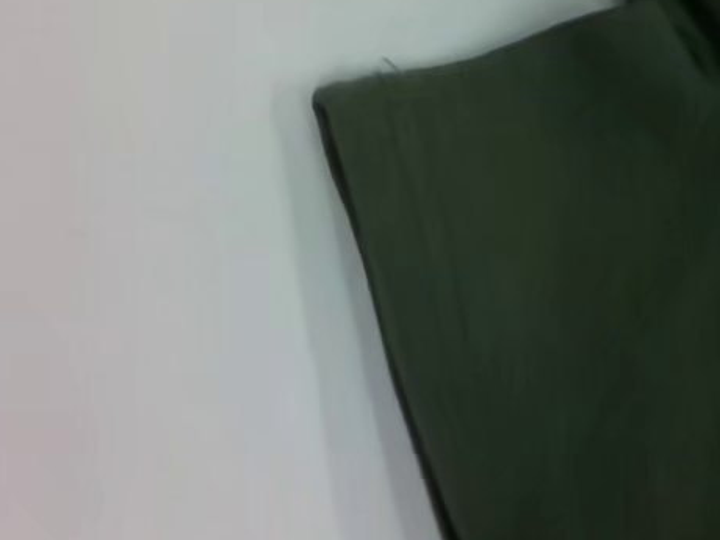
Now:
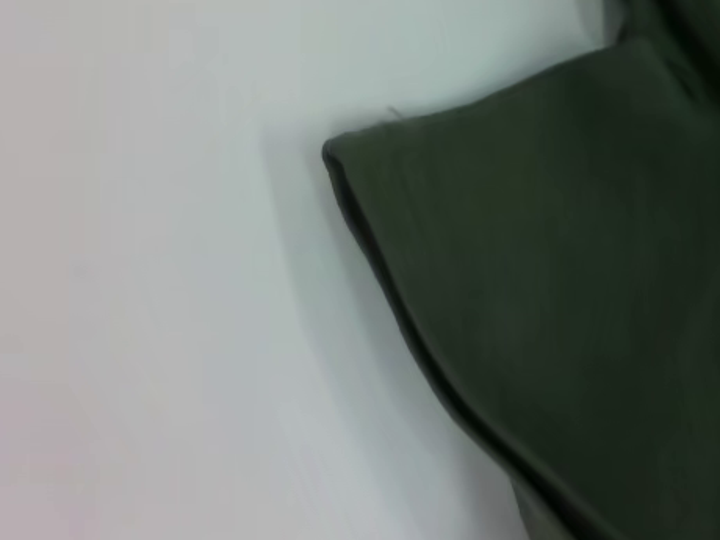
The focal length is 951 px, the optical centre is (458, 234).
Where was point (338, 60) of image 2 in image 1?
[338, 18]
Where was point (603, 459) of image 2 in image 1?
[606, 430]
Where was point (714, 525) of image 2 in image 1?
[719, 498]
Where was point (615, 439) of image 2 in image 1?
[619, 409]
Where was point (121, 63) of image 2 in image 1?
[113, 16]
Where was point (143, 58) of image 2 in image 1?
[136, 12]
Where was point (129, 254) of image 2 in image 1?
[121, 213]
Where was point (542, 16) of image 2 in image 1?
out of view
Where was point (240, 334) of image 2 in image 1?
[235, 297]
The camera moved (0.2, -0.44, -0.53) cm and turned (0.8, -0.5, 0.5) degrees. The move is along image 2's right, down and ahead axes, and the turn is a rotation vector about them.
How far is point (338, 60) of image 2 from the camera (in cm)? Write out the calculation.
Match in image 1: (338, 18)
Lens distortion: small
Corrected for the turn = (338, 18) rotated by (-0.8, 0.5, -0.5) degrees = (345, 33)
Disparity in y = 33 - 60 = -27 px
Pixels from centre = 33 - 234 = -201 px
Depth = (focal length × move down - pixels from centre × move ahead) / disparity = (951 × (-0.44) - (-201) × (-0.53)) / (-27) = (-418.44 - 106.53) / (-27) = -524.97 / (-27) = 19.4 cm
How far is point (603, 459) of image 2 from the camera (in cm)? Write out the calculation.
Match in image 1: (606, 430)
Lens distortion: small
Corrected for the turn = (606, 430) rotated by (-0.8, 0.5, -0.5) degrees = (617, 443)
Disparity in y = 443 - 459 = -16 px
Pixels from centre = 443 - 234 = 209 px
Depth = (focal length × move down - pixels from centre × move ahead) / disparity = (951 × (-0.44) - 209 × (-0.53)) / (-16) = (-418.44 - (-110.77)) / (-16) = -307.67 / (-16) = 19.2 cm
